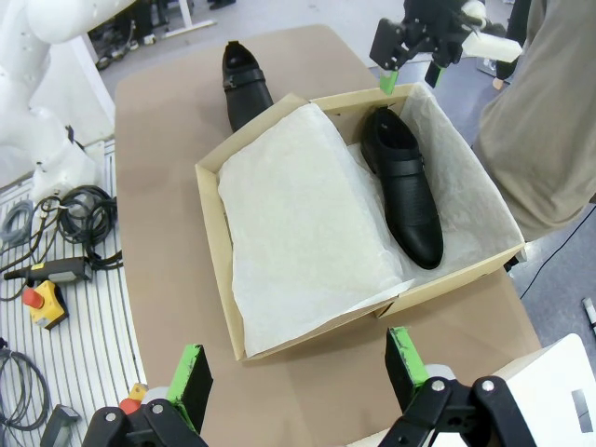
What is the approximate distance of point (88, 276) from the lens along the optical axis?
0.636 meters

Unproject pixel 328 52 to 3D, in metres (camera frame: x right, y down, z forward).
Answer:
(0.080, -0.413, 0.697)

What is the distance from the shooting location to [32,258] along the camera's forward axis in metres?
0.685

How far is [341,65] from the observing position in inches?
26.30

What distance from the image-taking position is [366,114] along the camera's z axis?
0.501m

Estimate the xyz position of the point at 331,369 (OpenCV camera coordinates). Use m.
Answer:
(0.052, 0.180, 0.426)

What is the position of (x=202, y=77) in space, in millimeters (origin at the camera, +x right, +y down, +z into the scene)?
(-218, -377, 743)

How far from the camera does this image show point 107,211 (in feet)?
2.297

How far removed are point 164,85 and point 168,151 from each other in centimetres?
24.5

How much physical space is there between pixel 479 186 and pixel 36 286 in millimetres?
901

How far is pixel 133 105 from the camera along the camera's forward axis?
75.7 cm

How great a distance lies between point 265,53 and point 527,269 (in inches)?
51.09

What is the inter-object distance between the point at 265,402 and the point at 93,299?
0.450 meters

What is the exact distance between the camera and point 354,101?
1.548 feet

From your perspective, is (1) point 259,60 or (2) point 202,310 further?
(1) point 259,60

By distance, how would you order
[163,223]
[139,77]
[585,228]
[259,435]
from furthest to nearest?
1. [585,228]
2. [139,77]
3. [163,223]
4. [259,435]

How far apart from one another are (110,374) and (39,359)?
0.212m

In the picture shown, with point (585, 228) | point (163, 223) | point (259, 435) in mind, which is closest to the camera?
point (259, 435)

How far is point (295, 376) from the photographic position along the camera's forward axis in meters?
0.431

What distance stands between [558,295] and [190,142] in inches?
58.79

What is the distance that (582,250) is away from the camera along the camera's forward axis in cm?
116.9

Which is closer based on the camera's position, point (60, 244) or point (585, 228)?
point (60, 244)

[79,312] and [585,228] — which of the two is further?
[585,228]
